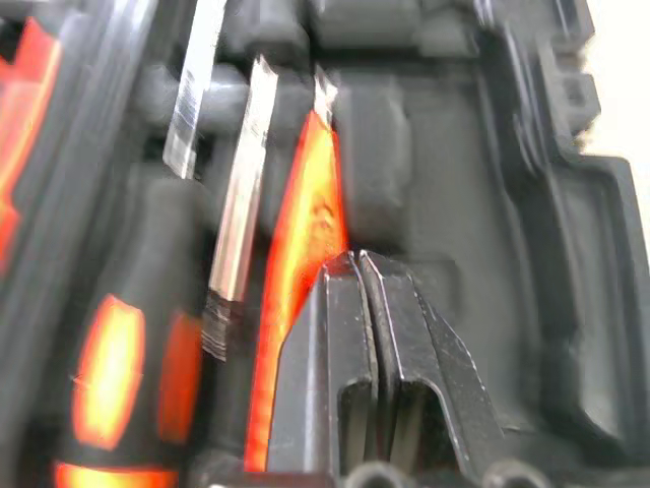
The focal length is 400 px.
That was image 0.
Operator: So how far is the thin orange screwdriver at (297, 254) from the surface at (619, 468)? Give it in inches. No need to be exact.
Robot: 3
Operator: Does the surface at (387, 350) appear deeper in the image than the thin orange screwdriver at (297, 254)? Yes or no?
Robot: no
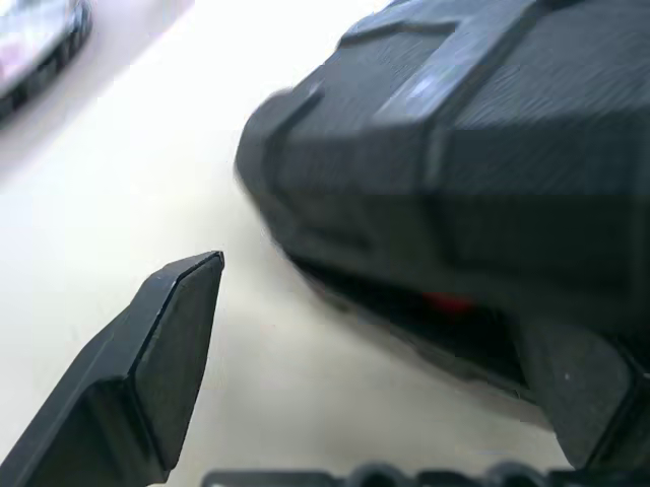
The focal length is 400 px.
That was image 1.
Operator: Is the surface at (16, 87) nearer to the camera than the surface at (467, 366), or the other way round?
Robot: surface at (467, 366)
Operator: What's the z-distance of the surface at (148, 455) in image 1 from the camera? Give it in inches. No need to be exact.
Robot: 3
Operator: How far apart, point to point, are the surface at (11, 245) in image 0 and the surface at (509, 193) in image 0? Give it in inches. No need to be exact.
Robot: 5
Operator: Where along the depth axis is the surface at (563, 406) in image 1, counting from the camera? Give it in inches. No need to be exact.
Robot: 3
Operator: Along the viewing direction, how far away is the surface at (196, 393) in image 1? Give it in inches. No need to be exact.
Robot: 3
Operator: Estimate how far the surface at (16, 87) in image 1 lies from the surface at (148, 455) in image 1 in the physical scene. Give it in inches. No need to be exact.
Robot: 13
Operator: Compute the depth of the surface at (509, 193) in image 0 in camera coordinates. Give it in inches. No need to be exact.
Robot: 5
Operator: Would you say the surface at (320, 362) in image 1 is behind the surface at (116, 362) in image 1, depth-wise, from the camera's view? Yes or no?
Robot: yes
